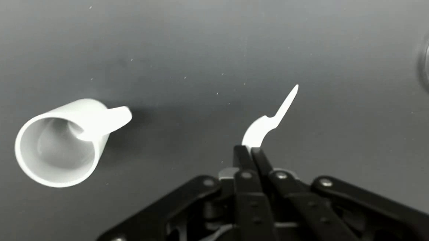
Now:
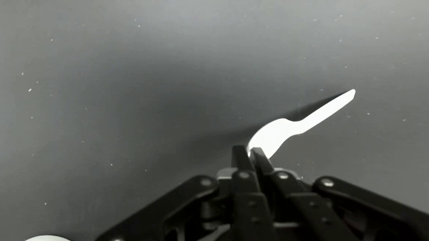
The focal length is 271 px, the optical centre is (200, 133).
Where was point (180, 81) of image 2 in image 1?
[174, 15]
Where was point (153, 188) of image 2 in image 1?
[153, 81]
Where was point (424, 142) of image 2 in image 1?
[323, 73]
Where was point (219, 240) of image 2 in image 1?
on the gripper
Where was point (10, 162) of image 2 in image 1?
[72, 53]
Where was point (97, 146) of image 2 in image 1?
[122, 50]
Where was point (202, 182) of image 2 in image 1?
on the gripper
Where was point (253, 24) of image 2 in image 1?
out of view
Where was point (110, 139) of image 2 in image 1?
[130, 47]
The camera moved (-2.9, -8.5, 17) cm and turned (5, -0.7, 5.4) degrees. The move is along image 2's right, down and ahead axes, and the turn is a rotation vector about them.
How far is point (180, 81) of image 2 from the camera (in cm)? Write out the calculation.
Match in image 1: (174, 15)
Lens distortion: small
With the camera's turn undone = (174, 15) rotated by (-5, 0.7, -5.4) degrees = (169, 45)
Parallax in y = 45 - 81 = -36 px
Pixels from centre = 45 - 133 = -88 px
Depth = (focal length * move down - pixels from centre * move ahead) / parallax = (271 * (-8.5) - (-88) * 17) / (-36) = (-2303.5 - (-1496)) / (-36) = -807.5 / (-36) = 22.4 cm
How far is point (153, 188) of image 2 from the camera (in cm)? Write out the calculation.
Match in image 1: (153, 81)
Lens distortion: small
With the camera's turn undone = (153, 81) rotated by (-5, 0.7, -5.4) degrees = (153, 110)
Parallax in y = 110 - 188 = -78 px
Pixels from centre = 110 - 133 = -23 px
Depth = (focal length * move down - pixels from centre * move ahead) / parallax = (271 * (-8.5) - (-23) * 17) / (-78) = (-2303.5 - (-391)) / (-78) = -1912.5 / (-78) = 24.5 cm
